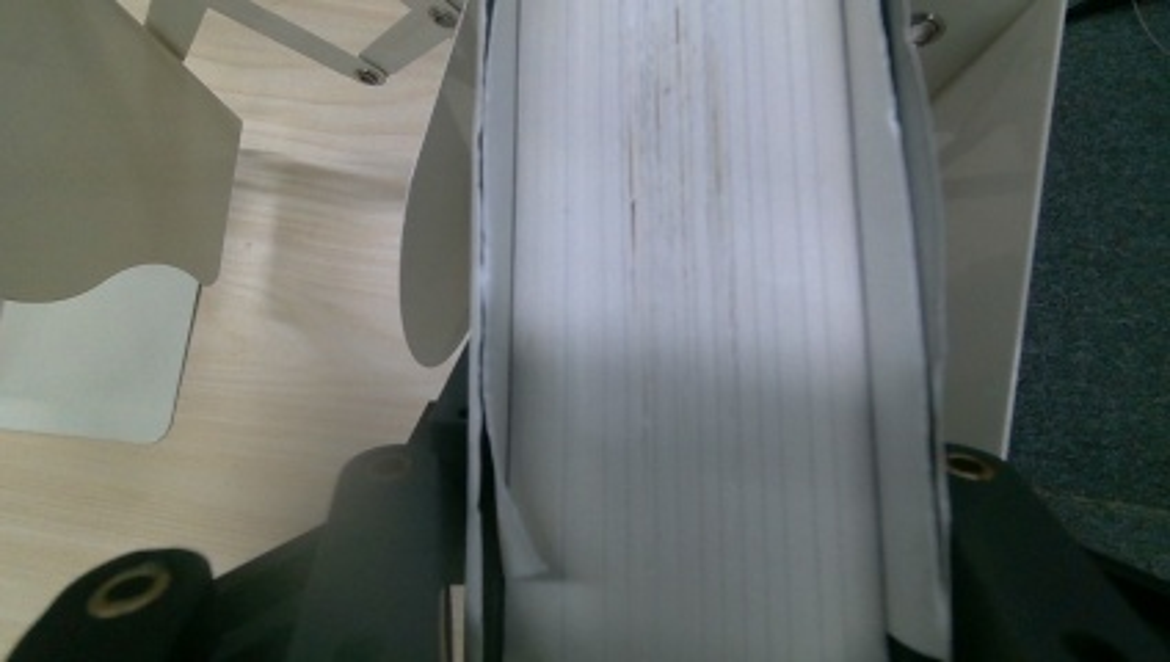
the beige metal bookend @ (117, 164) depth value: 19 cm
